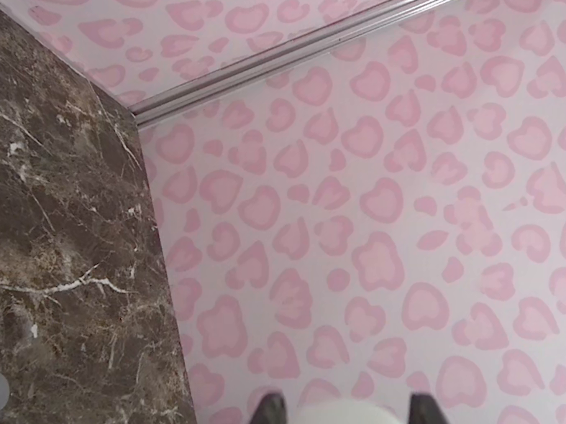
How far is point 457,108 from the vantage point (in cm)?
78.6

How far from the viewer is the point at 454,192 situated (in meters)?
0.764

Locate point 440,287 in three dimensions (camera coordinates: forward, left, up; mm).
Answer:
(743, -246, -107)

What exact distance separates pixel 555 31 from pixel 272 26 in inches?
19.61

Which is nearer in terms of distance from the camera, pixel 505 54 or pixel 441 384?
pixel 441 384

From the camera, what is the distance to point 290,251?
2.643 feet

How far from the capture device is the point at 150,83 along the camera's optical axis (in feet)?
2.725

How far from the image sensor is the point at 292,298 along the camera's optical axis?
79.2cm

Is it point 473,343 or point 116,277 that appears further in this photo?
point 473,343

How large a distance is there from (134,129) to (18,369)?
0.461 m

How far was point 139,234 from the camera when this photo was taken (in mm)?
729

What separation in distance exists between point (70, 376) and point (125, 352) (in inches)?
3.93

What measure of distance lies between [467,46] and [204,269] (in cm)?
57.6

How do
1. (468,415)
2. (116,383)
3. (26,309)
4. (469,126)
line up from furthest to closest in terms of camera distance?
(469,126)
(468,415)
(116,383)
(26,309)

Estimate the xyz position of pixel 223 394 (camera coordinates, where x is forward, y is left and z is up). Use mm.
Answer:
(786, 83, -250)

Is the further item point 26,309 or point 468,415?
point 468,415

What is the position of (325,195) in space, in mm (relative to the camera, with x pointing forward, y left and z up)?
(809, -74, 29)

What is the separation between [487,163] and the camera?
2.493ft

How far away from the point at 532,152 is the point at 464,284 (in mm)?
234

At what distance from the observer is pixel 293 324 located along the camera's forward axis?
2.571 ft

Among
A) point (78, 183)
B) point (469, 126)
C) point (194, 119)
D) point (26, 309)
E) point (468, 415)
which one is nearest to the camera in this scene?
point (26, 309)

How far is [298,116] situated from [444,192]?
0.280 m

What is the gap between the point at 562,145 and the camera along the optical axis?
0.737 metres
